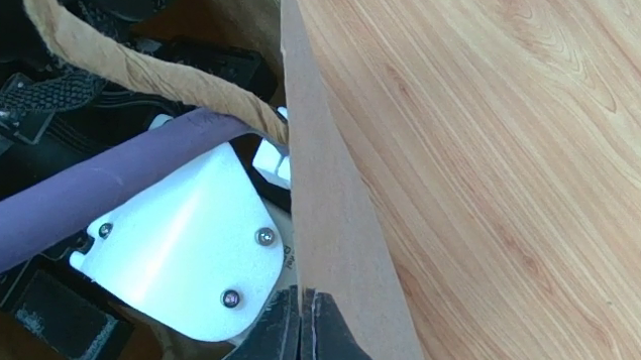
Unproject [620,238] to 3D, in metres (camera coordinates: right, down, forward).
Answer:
(0.199, 0.039, 0.435)

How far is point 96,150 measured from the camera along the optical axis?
0.701 ft

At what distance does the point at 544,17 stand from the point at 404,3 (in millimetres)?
100

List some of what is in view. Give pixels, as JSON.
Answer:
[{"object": "paper bag", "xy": [347, 250]}]

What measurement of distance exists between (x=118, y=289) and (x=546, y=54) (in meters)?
0.377

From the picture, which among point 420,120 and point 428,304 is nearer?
point 428,304

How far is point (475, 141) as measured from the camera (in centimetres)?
45.3

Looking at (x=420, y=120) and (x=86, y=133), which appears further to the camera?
(x=420, y=120)

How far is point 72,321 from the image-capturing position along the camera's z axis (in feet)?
0.755

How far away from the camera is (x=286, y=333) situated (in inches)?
4.42

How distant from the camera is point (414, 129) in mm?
455

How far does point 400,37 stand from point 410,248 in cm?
15.1

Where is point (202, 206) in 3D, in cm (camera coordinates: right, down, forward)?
(-3.3, 0.8, 18.3)

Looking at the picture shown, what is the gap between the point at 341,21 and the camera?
0.476 m

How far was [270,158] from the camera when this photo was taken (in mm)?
195

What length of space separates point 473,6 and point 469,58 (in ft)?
0.133

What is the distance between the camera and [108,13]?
0.145m

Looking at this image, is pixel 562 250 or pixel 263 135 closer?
pixel 263 135
